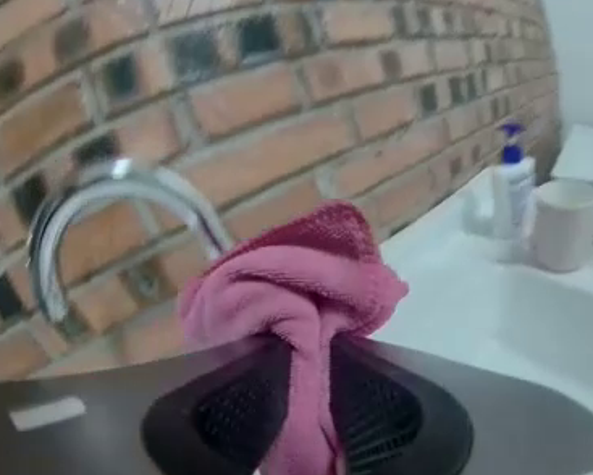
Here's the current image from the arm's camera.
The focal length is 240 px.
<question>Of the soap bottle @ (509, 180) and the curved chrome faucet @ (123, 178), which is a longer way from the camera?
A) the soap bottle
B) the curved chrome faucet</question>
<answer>A) the soap bottle</answer>
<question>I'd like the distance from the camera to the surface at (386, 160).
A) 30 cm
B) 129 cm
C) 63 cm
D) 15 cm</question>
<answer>A) 30 cm</answer>
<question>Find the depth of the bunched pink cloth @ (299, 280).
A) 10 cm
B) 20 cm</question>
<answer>A) 10 cm</answer>
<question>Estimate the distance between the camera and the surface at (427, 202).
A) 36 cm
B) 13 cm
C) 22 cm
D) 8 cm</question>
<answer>A) 36 cm</answer>
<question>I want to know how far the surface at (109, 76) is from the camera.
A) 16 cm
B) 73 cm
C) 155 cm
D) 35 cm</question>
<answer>A) 16 cm</answer>
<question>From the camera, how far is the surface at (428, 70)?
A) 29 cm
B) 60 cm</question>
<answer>A) 29 cm</answer>
